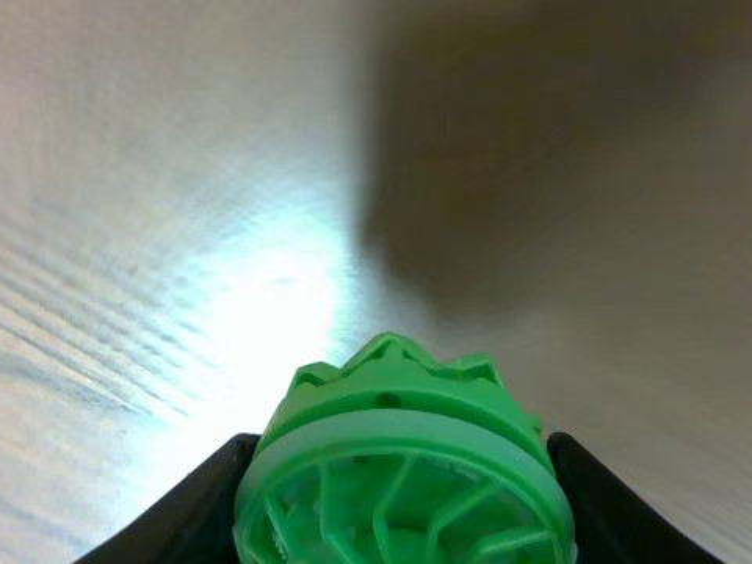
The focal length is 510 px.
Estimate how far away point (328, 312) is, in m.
0.159
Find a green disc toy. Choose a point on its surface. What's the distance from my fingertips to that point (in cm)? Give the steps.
Where the fingertips would meet: pixel (387, 463), depth: about 9.5 cm
Green disc toy: pixel (400, 477), depth: about 6.8 cm
Forward = object depth - fingertip depth = 6.8 - 9.5 = -2.7 cm
Right of the fingertips: about 0.2 cm
Down from the fingertips: about -0.8 cm
Total distance = sqrt(forward^2 + right^2 + down^2) = sqrt((-2.7)^2 + 0.2^2 + (-0.8)^2) = 2.8 cm
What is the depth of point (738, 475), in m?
0.177
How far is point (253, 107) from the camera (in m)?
0.139
